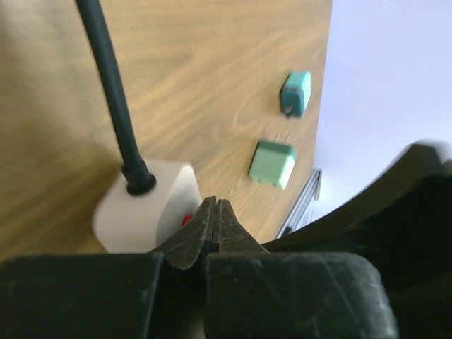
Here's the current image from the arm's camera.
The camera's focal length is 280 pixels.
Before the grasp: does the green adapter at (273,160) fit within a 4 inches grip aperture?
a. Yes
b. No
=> a.
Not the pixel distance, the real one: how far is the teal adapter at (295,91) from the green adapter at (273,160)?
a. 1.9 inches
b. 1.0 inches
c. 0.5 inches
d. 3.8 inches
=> d.
